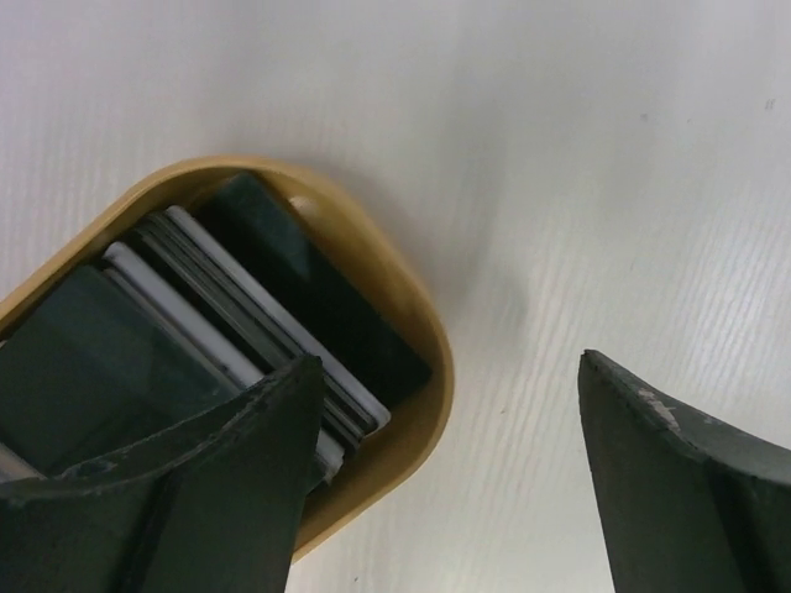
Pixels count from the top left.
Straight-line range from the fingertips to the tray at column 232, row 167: 8 cm.
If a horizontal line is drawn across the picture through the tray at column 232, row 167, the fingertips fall below it.
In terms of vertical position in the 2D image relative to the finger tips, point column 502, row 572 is further down.
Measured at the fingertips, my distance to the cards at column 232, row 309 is 6 cm.
